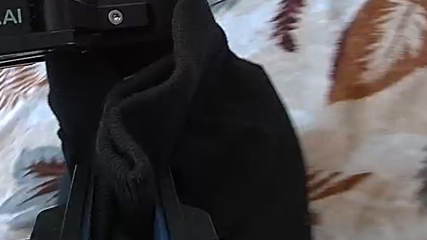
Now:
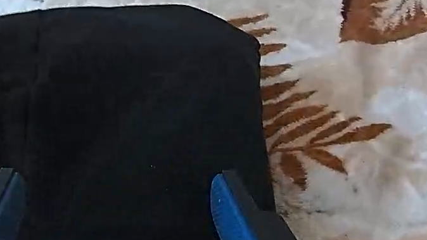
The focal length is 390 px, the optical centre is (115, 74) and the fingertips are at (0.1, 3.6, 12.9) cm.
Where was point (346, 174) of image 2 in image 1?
[321, 226]
